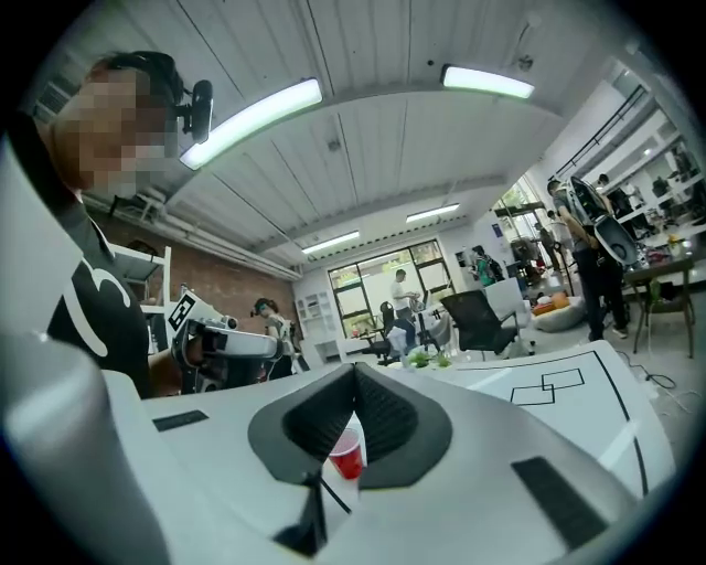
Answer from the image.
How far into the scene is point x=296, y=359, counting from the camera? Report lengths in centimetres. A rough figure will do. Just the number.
181

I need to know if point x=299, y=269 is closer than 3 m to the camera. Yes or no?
No.

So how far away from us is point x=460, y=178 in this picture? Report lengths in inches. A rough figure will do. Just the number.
102

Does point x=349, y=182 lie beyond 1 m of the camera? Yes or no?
Yes.

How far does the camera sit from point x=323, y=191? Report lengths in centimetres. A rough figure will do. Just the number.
235

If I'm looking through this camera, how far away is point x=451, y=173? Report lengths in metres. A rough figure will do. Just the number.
2.45

